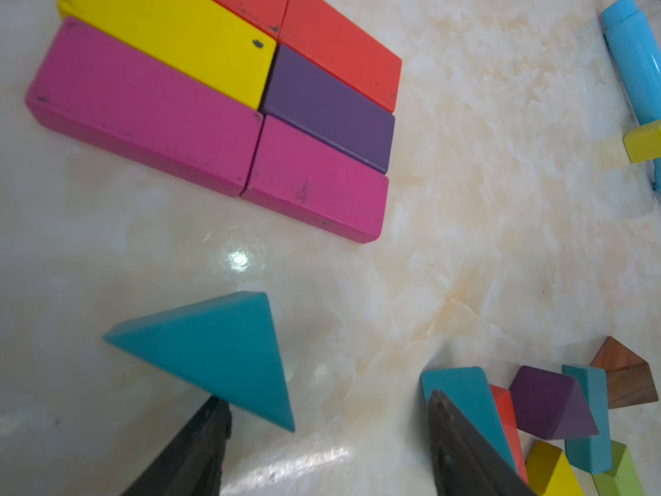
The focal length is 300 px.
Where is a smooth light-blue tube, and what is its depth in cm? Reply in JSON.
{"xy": [636, 40], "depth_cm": 31.5}
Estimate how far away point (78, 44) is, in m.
0.084
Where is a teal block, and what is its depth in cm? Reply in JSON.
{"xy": [588, 451], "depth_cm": 19.2}
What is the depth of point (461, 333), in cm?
16.8
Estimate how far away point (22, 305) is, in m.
0.083
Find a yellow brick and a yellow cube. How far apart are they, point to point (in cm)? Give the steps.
Yellow brick: pixel (164, 18), depth ≈ 9.6 cm
Yellow cube: pixel (650, 141), depth ≈ 31.2 cm
Difference across the image ≈ 39.2 cm
Depth difference = 31.2 - 9.6 = 21.6 cm
Distance = √(difference across the image² + depth difference²) = √(39.2² + 21.6²) = 44.8 cm
